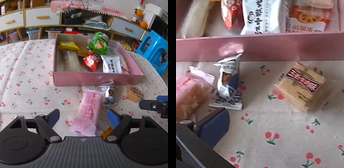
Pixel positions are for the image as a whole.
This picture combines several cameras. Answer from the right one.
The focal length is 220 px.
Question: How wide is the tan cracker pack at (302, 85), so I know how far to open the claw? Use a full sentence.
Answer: The true width of the tan cracker pack at (302, 85) is 1.8 in.

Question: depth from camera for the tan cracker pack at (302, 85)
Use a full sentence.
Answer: The camera sees the tan cracker pack at (302, 85) at a depth of 7.8 in.

